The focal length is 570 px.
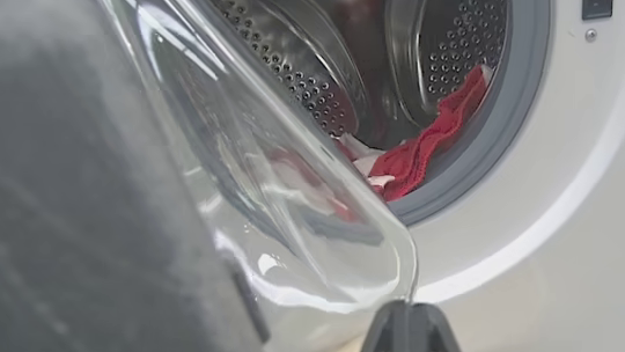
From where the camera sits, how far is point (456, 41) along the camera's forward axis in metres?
0.723

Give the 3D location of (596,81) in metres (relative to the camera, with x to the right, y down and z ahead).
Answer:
(0.210, -0.071, 0.409)

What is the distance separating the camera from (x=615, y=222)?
438mm

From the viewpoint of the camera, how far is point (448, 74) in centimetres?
74.2

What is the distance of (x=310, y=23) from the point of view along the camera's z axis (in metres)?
0.724

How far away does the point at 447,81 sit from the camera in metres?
0.746

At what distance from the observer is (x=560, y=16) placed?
396mm

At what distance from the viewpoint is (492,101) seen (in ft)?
1.403

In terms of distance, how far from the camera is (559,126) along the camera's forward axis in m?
0.428

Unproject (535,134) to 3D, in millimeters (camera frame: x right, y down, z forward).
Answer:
(174, -33, 433)

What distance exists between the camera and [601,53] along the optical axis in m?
0.401

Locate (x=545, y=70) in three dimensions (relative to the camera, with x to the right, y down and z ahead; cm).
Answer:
(17.2, -7.9, 41.4)
